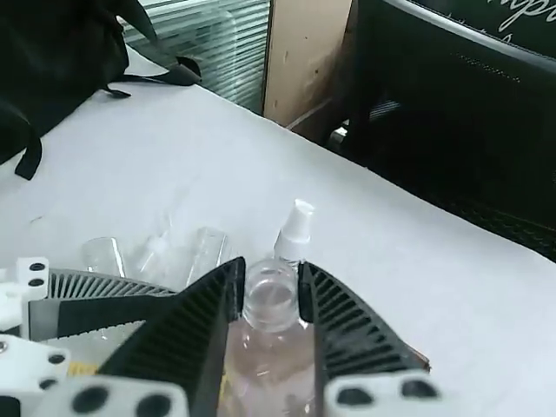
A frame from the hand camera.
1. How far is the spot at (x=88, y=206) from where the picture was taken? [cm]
45.8 cm
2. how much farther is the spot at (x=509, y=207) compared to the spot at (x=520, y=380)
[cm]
28.7 cm
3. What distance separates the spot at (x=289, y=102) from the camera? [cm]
177.3 cm
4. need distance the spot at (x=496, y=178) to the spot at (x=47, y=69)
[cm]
69.3 cm
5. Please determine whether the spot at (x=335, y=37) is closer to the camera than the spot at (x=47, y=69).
no
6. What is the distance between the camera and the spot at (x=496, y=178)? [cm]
64.7 cm
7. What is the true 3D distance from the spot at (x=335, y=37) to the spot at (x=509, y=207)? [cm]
140.3 cm
